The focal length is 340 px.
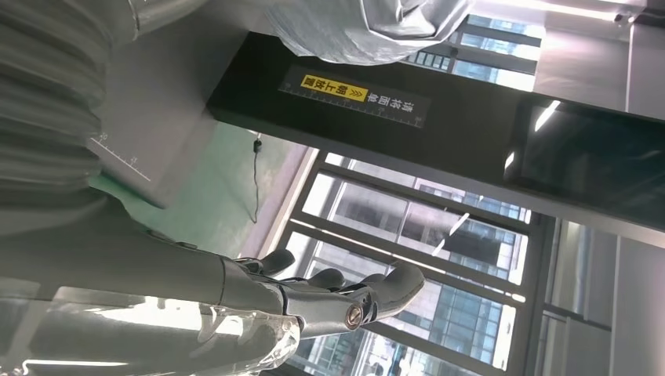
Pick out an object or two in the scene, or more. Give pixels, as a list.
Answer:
- black post (438,133)

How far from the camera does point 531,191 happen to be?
0.33 meters
